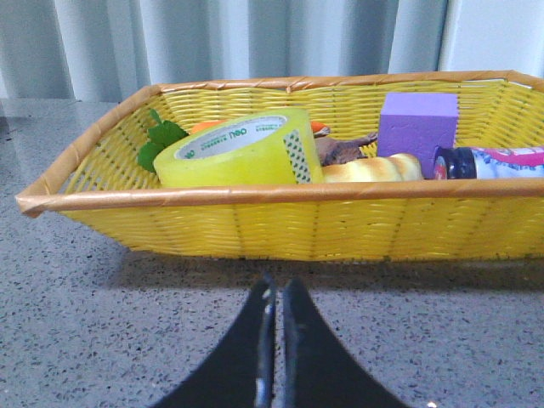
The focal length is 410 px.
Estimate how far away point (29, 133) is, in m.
0.53
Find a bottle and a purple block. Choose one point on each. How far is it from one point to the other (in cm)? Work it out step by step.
Bottle: at (493, 162), depth: about 28.1 cm
Purple block: at (416, 123), depth: about 35.0 cm
Difference in the image plane: about 4.7 cm
Depth difference = 35.0 - 28.1 = 6.9 cm
Straight-line distance = sqrt(difference in the image plane^2 + depth difference^2) = sqrt(4.7^2 + 6.9^2) = 8.3 cm
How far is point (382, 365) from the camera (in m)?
0.20
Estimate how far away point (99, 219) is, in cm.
23.7
